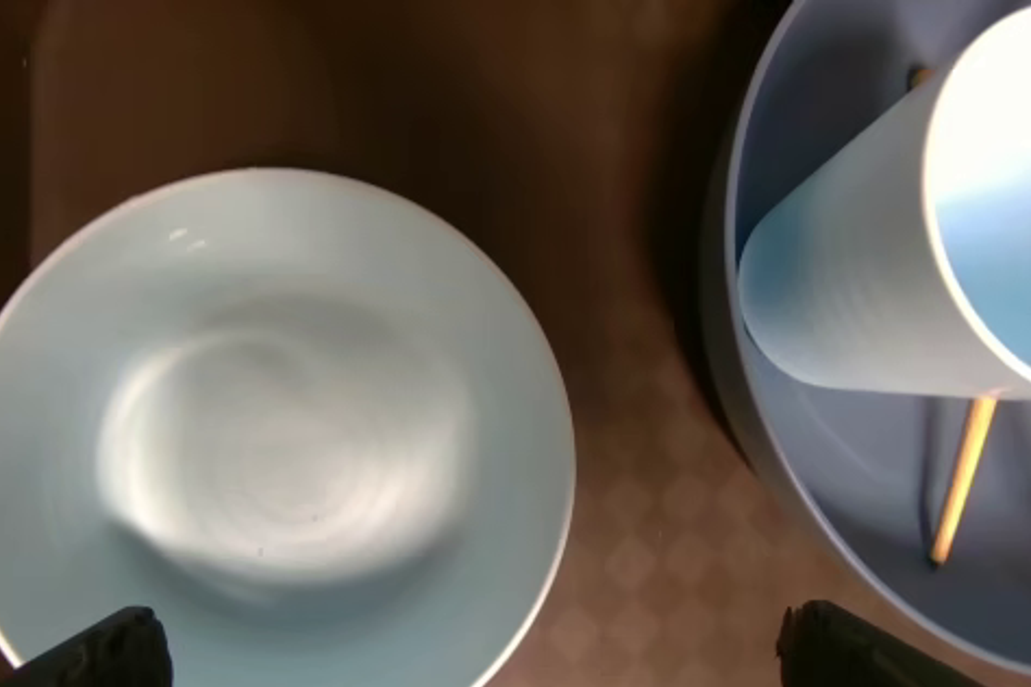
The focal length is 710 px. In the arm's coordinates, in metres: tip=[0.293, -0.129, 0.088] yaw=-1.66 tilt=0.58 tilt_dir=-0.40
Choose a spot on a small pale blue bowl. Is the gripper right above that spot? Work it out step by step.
Small pale blue bowl: at (264, 457)
Where the gripper would land: (397, 554)
Gap right in the image ≈ -0.034 m
Gap up in the image ≈ 0.025 m
Image right, in the arm's axes = (cos(yaw), sin(yaw)) = (cos(-1.66), sin(-1.66)) = (-0.089, -0.996)
Image up, in the arm's axes = (-sin(yaw), cos(yaw)) = (0.996, -0.089)
Move = gap right · image right + gap up · image up = -0.034 · (-0.089, -0.996) + 0.025 · (0.996, -0.089) = (0.028, 0.032) m
Goal = tip + move = (0.293, -0.129) + (0.028, 0.032) = (0.321, -0.097) m
Length of the move = √(0.028² + 0.032²) = 0.043 m
Lined up (within 0.02 m)? 0.043 ≥ 0.02, so no
